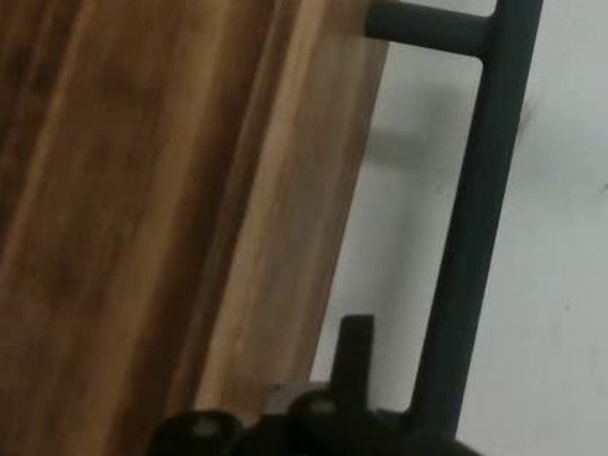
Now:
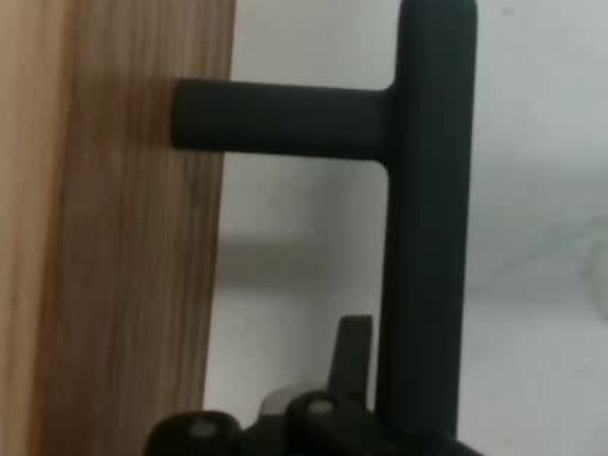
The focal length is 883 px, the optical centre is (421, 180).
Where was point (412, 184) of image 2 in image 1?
moved
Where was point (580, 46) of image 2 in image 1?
out of view
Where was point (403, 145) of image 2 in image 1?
moved
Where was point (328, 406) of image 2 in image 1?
on the gripper
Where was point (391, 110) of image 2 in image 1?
moved
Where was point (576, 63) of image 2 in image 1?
out of view
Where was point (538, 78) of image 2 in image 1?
out of view
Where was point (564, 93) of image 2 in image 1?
out of view
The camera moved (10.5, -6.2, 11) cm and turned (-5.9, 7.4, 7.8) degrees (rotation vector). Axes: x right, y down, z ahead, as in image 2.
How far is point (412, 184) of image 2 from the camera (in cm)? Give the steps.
In image 1: it moved, so can't triangulate
Estimated depth: about 13.6 cm
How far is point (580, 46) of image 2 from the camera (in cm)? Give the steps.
In image 1: out of view, so can't triangulate
Estimated depth: about 24.0 cm
